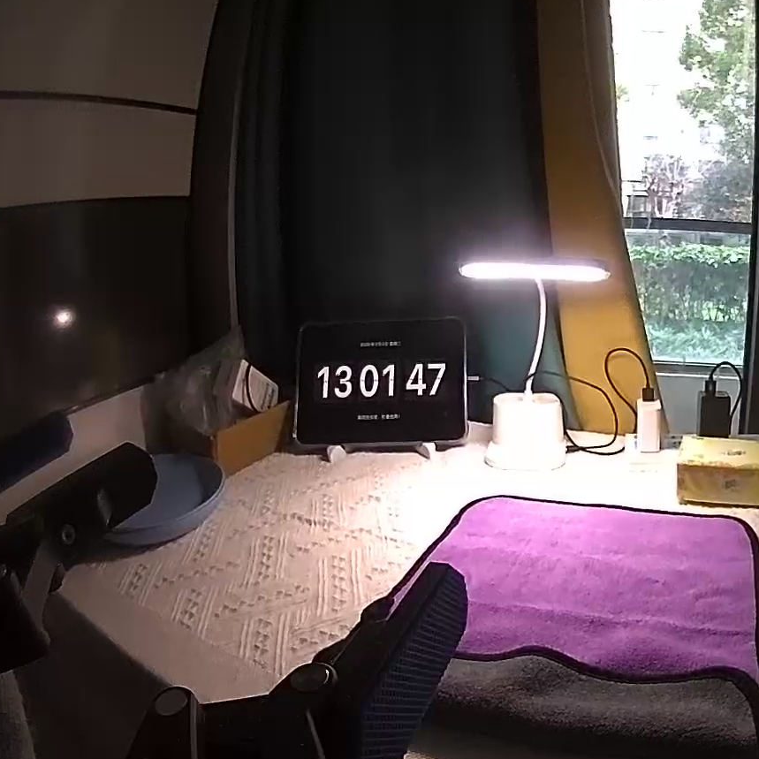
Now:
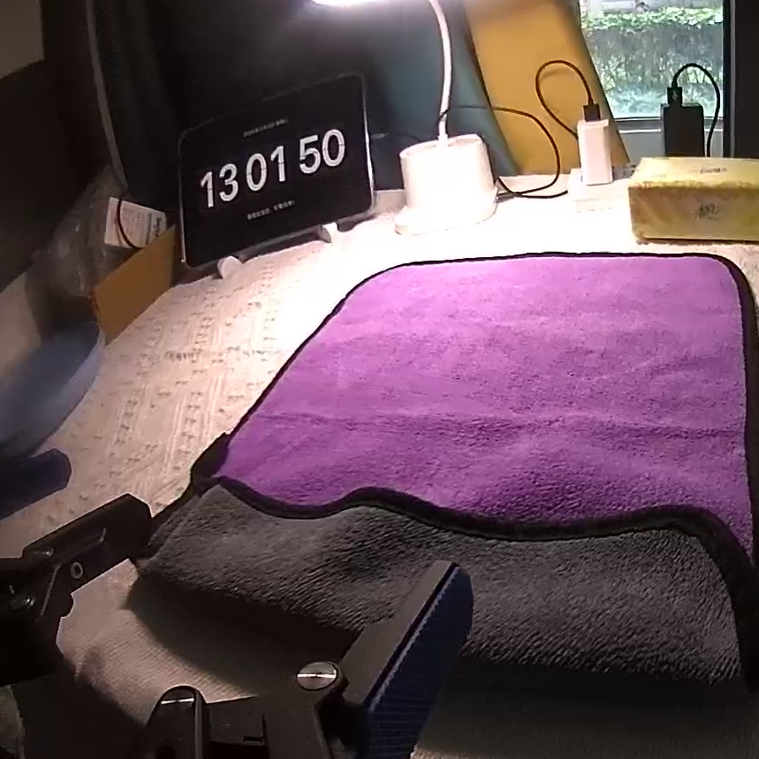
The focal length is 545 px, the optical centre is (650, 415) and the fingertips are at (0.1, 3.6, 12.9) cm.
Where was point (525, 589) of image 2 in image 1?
[635, 705]
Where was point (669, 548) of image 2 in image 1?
[715, 687]
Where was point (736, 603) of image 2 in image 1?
[754, 712]
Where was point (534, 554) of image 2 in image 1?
[637, 690]
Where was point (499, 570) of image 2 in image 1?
[618, 696]
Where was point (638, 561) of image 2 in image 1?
[698, 693]
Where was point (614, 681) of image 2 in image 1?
[687, 749]
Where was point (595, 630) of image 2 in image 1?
[679, 722]
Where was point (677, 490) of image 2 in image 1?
[717, 661]
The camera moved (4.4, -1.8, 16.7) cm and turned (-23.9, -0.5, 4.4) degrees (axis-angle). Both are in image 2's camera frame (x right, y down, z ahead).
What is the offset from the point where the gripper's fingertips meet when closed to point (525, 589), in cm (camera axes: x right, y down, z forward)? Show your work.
In image 1: (635, 705)
Lens distortion: too large to triangulate
Estimated depth ≈ 17.3 cm
Right of the camera ≈ -4.2 cm
Down from the camera ≈ 5.8 cm
Offset = (right, down, depth) - fingertips = (-4.2, 5.8, 17.3) - (0.1, 3.6, 12.9) = (-4.3, 2.2, 4.4) cm
Would closing now pinch that exact spot? no
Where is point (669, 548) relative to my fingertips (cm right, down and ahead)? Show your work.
In image 1: (715, 687)
Lens distortion: too large to triangulate
Estimated depth ≈ 18.3 cm
Right of the camera = (x - centre x) · depth / focal length = (669 - 650) · 18.3 / 545 = 0.6 cm
Down from the camera = (y - centre y) · depth / focal length = (548 - 415) · 18.3 / 545 = 4.5 cm
Offset = (right, down, depth) - fingertips = (0.6, 4.5, 18.3) - (0.1, 3.6, 12.9) = (0.5, 0.9, 5.4) cm
Would closing now pinch that exact spot? no
